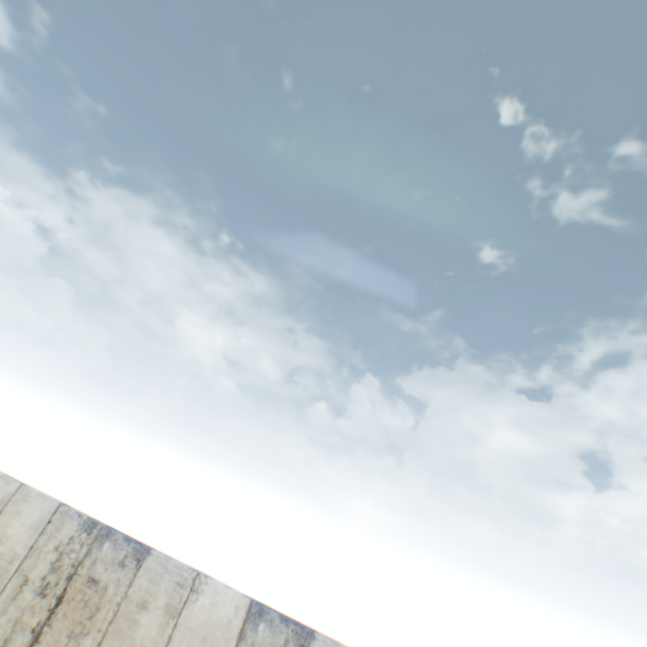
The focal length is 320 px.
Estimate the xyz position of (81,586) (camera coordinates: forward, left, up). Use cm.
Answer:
(656, 491, -534)

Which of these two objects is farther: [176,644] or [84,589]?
[84,589]

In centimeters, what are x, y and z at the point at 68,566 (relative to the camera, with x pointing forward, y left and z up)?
(676, 533, -508)

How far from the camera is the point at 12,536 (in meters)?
7.12

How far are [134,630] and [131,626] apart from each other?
0.10 metres

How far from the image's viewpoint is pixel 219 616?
618cm

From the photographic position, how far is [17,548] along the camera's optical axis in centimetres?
699

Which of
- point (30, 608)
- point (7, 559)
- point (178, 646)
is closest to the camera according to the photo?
point (178, 646)

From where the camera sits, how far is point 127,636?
6109 mm

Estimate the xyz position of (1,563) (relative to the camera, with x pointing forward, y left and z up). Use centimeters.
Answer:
(686, 683, -509)

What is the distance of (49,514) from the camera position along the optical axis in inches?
288

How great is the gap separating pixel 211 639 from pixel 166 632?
0.90 metres

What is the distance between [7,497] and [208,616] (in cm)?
557

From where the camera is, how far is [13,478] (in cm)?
777

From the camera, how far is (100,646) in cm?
606

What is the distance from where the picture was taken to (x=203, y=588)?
6.41 metres

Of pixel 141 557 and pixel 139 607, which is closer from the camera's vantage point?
pixel 139 607

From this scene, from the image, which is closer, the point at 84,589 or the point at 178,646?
the point at 178,646

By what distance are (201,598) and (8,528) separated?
4790 millimetres

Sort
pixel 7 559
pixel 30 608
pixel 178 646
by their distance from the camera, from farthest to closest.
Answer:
pixel 7 559 > pixel 30 608 > pixel 178 646

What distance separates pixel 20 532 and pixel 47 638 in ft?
7.28

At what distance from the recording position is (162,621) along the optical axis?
619 centimetres

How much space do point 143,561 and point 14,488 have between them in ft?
12.5
